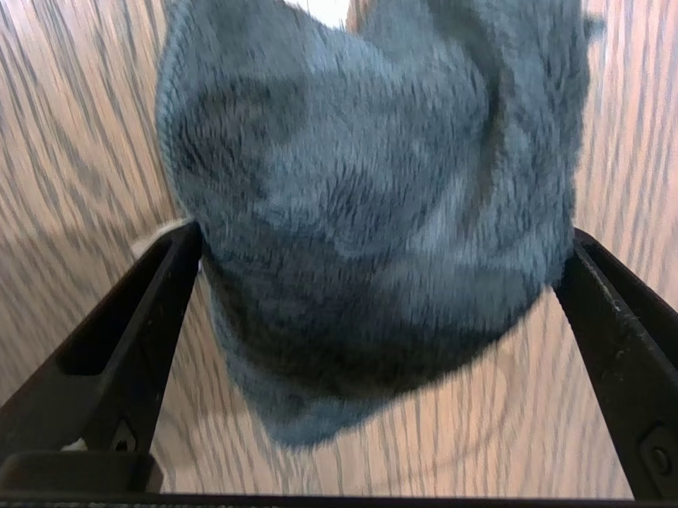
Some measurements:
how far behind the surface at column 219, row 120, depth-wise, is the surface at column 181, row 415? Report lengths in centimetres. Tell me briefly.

The surface at column 181, row 415 is farther by 7.2 centimeters.

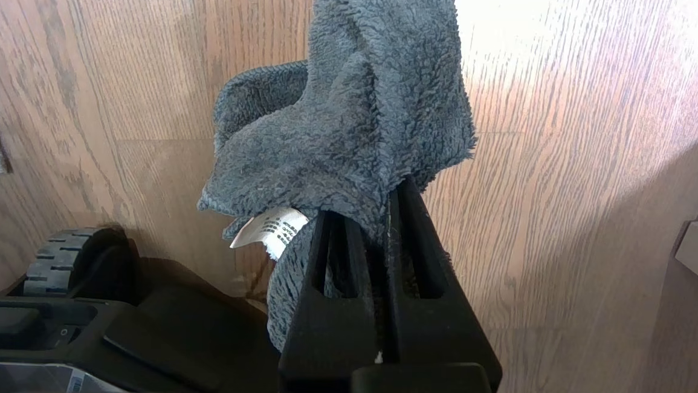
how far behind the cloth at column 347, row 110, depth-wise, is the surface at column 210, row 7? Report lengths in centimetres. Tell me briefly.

The surface at column 210, row 7 is farther by 29.6 centimeters.

